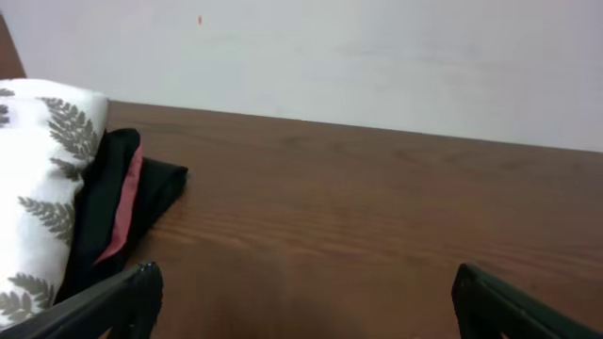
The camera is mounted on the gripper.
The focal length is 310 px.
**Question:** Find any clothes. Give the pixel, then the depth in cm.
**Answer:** (42, 188), 20.3 cm

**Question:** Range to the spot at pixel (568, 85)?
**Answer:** ~57.0 cm

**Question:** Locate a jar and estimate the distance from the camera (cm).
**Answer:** not found

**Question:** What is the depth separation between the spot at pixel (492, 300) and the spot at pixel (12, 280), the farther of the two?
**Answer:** ~10.0 cm

